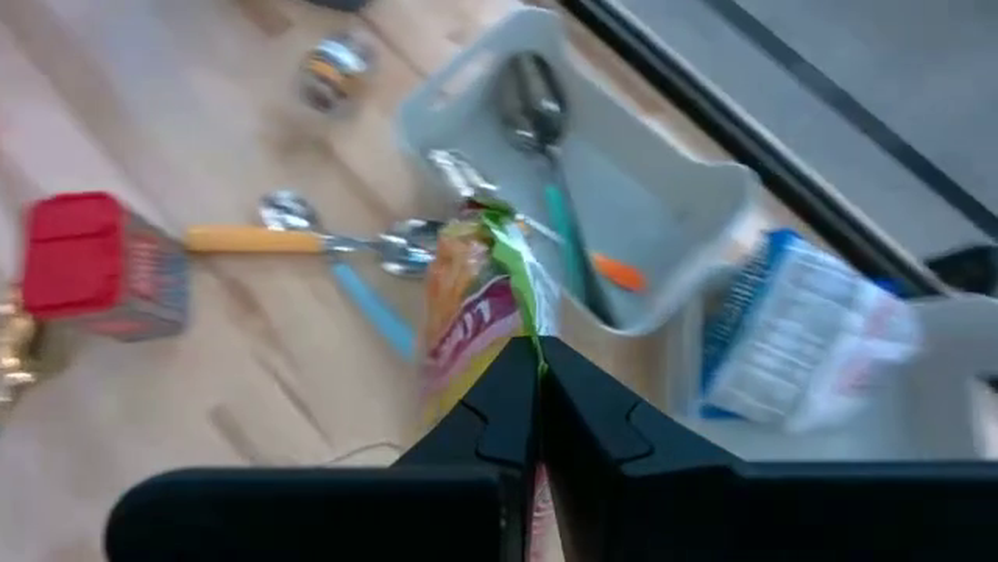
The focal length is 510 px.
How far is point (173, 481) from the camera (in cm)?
3.4
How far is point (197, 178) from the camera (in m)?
0.362
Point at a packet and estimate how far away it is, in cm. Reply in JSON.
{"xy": [808, 330], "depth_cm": 27.5}
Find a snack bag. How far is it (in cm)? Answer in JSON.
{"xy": [490, 286], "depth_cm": 11.7}
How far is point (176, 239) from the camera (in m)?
0.347
